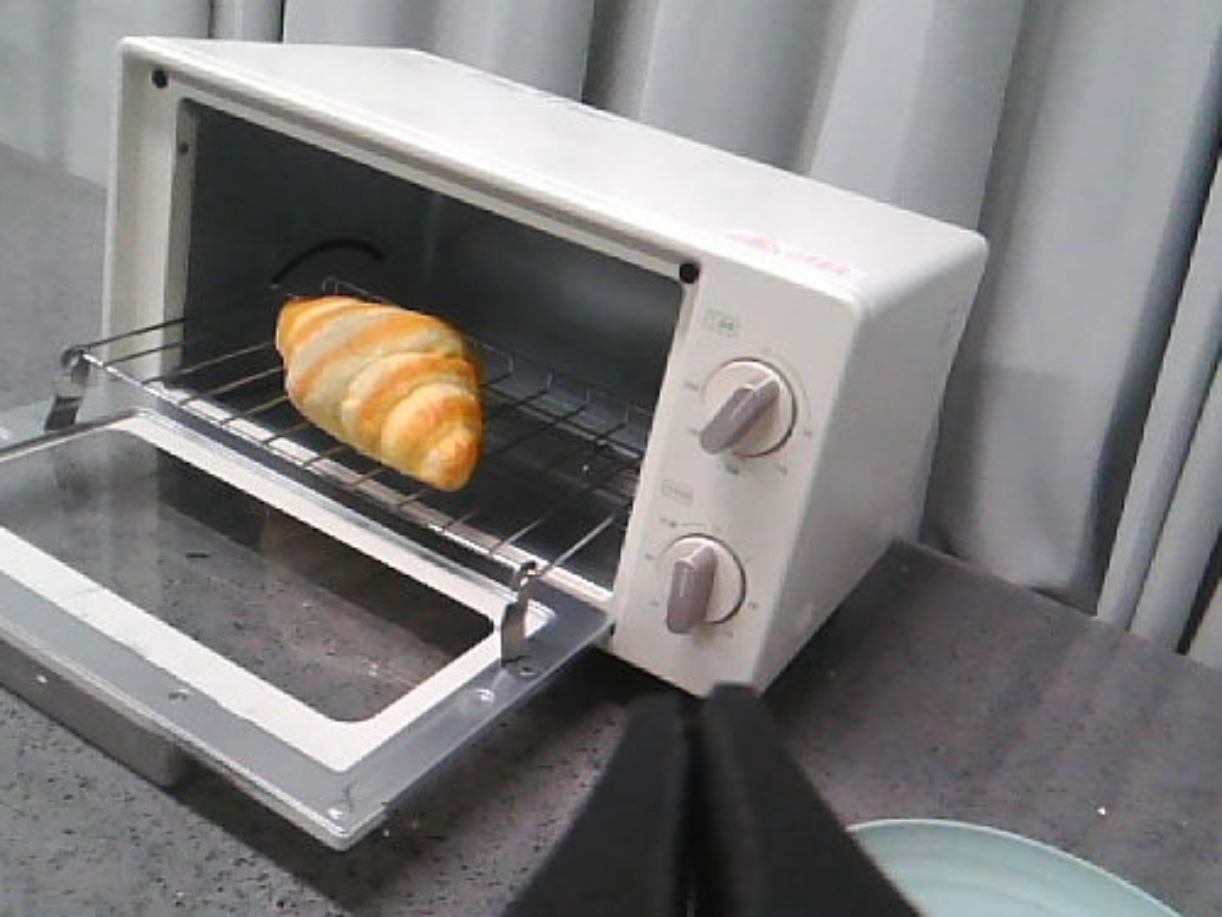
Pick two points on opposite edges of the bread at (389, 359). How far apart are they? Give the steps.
True size ≈ 6.4 cm
Opposite edges: (354, 445), (409, 311)
Size in pixels = sqrt((409 - 354)^2 + (445 - 311)^2) = 145 px
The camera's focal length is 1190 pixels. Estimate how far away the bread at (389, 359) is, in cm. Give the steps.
Distance = focal length * true size / size in pixels = 1190 * 6.4 / 145 = 52.5 cm
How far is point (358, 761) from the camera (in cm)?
39.3
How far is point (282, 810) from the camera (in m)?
0.373
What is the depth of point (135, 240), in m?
0.565
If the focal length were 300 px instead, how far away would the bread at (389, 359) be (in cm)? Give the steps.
Distance = focal length * true size / size in pixels = 300 * 6.4 / 145 = 13.2 cm
